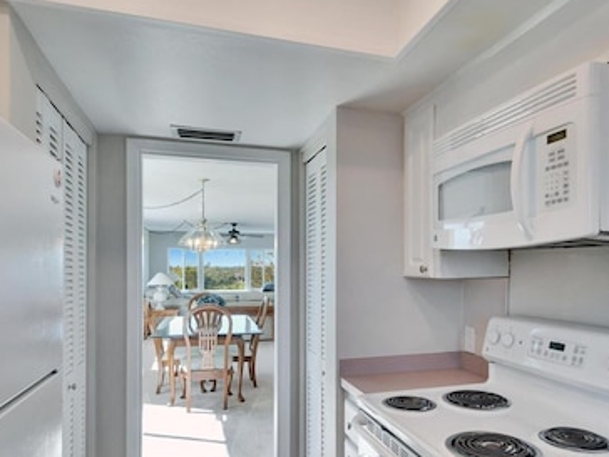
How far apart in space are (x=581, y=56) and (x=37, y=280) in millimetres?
1512

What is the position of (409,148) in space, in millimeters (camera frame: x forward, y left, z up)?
(2136, -503, 369)

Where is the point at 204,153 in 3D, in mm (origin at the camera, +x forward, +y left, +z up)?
(2805, 582, 432)

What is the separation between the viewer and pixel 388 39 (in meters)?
1.70

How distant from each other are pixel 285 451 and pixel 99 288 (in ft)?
4.79

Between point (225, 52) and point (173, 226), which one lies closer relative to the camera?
point (225, 52)

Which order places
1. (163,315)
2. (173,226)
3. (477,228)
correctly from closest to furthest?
(477,228) → (163,315) → (173,226)

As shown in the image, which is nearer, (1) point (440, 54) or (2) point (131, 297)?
(1) point (440, 54)

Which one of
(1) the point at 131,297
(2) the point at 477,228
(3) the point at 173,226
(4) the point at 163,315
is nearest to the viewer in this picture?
(2) the point at 477,228

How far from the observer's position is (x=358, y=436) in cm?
159

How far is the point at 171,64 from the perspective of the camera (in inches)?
70.9

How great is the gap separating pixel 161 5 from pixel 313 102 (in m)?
0.78

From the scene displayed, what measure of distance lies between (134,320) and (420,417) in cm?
178

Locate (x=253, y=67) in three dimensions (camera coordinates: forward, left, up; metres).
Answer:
(1.81, 0.18, 0.60)

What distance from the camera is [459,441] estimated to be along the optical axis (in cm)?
119

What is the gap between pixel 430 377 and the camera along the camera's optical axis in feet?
6.33

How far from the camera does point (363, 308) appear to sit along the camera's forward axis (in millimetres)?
2066

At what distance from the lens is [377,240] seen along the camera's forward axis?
6.97 ft

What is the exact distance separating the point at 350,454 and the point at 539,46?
1.58 m

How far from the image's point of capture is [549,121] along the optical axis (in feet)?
4.00

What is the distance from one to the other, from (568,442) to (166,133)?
2.39 m

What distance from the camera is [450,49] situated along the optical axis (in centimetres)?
162

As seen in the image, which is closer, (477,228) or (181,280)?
(477,228)
